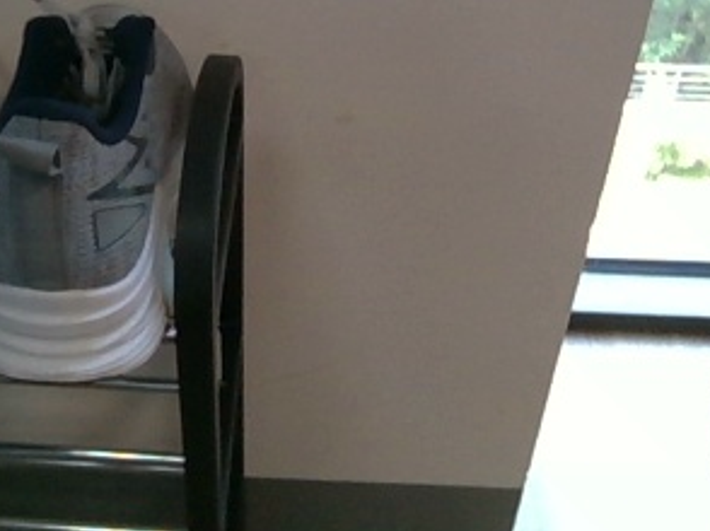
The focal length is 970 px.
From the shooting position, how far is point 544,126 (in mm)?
614

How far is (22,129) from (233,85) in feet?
0.341

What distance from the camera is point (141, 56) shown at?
1.404 feet

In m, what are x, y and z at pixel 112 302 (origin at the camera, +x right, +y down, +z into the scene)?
(-0.101, 0.016, 0.395)

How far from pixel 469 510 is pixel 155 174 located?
23.06 inches

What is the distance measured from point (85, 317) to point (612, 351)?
894mm

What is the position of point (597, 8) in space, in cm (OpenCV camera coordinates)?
(14.1, -15.1, 56.8)

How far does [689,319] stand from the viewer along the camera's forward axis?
124.3cm

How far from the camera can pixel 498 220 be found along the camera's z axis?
65.7cm

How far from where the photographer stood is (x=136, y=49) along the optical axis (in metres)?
0.431

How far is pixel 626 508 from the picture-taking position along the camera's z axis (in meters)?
1.020

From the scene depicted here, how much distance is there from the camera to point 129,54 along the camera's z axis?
0.432 metres

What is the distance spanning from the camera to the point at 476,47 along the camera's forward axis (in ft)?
1.894

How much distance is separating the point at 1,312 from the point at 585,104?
379mm

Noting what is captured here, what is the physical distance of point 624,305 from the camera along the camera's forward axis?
1249 mm

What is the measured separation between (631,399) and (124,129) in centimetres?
86.5

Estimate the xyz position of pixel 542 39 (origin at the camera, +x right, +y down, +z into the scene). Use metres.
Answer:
(0.110, -0.135, 0.577)
